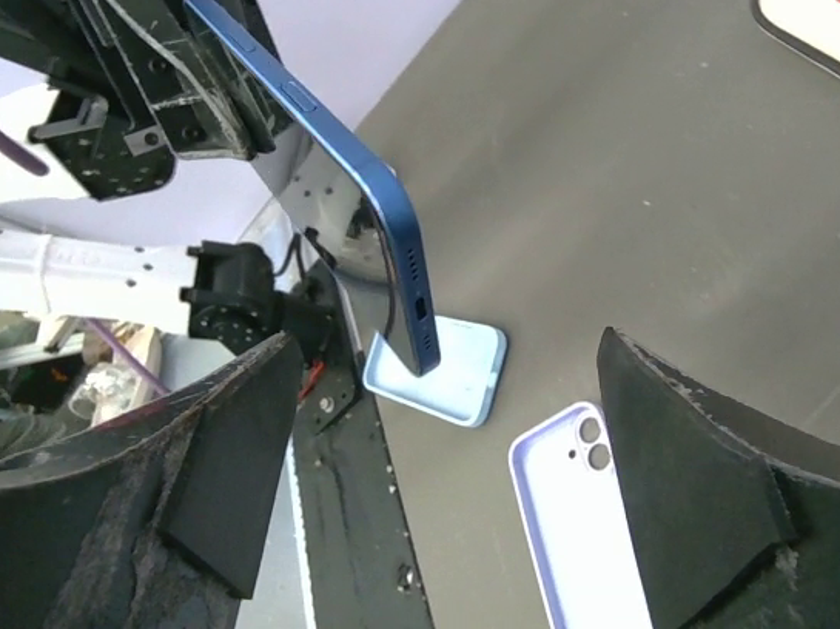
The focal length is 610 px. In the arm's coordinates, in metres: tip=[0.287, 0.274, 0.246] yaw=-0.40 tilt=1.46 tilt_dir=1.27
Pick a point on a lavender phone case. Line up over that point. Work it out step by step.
Lavender phone case: pixel (574, 514)
Going straight down, the gripper lands at: (761, 488)
Gap right in the image ≈ -0.111 m
Gap up in the image ≈ 0.002 m
Image right, in the arm's axes = (cos(yaw), sin(yaw)) = (cos(-0.40), sin(-0.40)) = (0.921, -0.389)
Image up, in the arm's axes = (-sin(yaw), cos(yaw)) = (0.389, 0.921)
Move = gap right * image right + gap up * image up = -0.111 * (0.921, -0.389) + 0.002 * (0.389, 0.921) = (-0.101, 0.045) m
Goal = tip + move = (0.287, 0.274) + (-0.101, 0.045) = (0.186, 0.319) m
Length of the move = sqrt((-0.101)^2 + 0.045^2) = 0.111 m
Lined up to begin with (within 0.02 m)? 0.111 >= 0.02, so no
